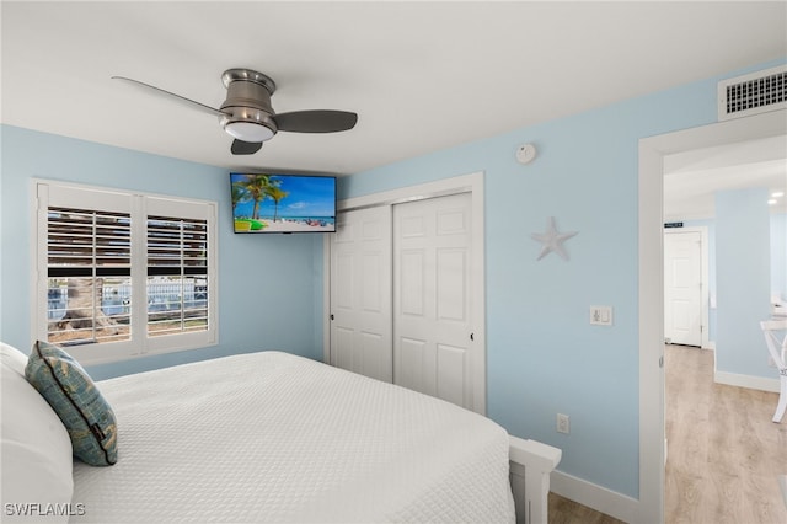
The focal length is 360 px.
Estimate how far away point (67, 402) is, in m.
1.09
